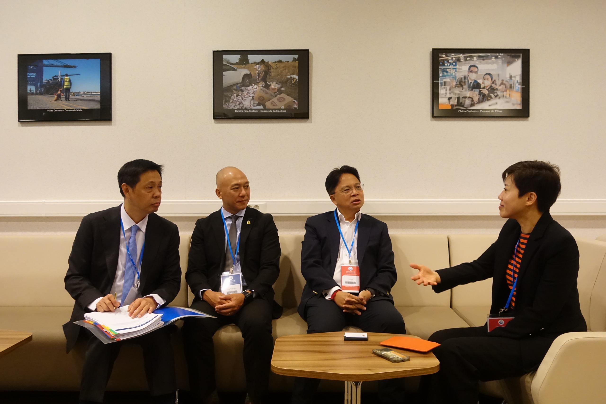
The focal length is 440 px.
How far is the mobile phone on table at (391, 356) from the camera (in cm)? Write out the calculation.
Opposite edges: (372, 350), (409, 359)
Real size ≈ 15.8 cm
Apparent size = √((409 − 372)² + (359 − 350)²) = 38 px
Depth = focal length × real size / apparent size = 440 × 15.8 / 38 = 182.9 cm
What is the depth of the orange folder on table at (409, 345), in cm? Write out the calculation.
Opposite edges: (380, 342), (439, 344)
Real size ≈ 26.5 cm
Apparent size = √((439 − 380)² + (344 − 342)²) = 59 px
Depth = focal length × real size / apparent size = 440 × 26.5 / 59 = 197.6 cm
